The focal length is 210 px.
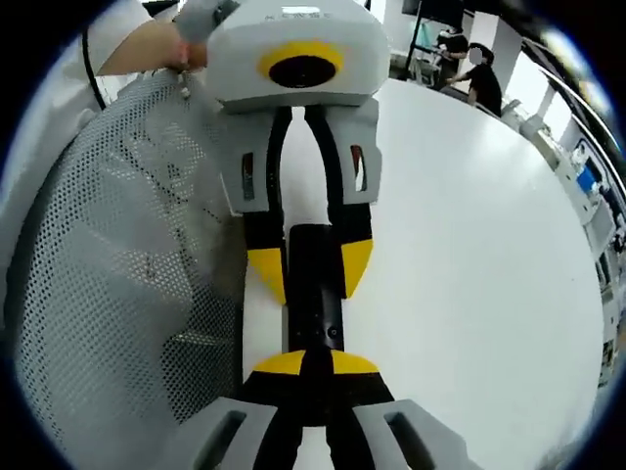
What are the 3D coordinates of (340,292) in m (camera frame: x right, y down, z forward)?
(0.018, 0.028, 0.142)

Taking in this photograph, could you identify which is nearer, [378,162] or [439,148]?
[378,162]

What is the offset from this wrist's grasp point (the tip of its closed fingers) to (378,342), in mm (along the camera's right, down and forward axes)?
(35, 11, 9)

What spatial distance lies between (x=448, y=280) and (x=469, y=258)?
4.3 centimetres

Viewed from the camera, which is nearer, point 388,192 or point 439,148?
point 388,192

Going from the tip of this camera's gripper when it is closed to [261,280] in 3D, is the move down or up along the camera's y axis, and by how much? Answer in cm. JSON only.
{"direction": "up", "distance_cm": 3.3}

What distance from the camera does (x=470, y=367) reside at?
12.2cm

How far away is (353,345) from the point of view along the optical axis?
0.136m

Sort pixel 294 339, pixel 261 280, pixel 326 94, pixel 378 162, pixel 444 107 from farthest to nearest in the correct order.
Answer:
pixel 444 107 → pixel 261 280 → pixel 294 339 → pixel 378 162 → pixel 326 94

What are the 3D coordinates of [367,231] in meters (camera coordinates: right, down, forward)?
(0.031, -0.012, 0.120)

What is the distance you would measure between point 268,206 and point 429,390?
179 millimetres

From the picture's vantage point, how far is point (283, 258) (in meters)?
0.126

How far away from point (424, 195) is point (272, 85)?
19.7 cm

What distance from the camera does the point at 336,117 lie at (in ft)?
0.309

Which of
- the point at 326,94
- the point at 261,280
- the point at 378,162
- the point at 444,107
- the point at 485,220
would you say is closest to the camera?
the point at 326,94

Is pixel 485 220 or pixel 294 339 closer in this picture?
pixel 294 339

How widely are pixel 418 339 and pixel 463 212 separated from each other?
159mm

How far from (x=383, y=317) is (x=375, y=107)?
14.3 cm

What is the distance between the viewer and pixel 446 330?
0.139m

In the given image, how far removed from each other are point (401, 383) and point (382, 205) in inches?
6.33

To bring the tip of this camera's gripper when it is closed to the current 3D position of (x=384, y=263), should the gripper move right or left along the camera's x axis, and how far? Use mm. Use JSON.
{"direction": "right", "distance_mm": 47}

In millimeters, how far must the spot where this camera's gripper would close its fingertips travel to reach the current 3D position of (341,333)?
7

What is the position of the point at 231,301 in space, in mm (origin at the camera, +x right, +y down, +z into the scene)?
(-68, 40, 155)

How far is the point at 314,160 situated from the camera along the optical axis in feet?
0.716

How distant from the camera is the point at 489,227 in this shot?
18.8cm

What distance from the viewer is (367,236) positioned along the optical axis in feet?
0.396

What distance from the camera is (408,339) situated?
0.449 ft
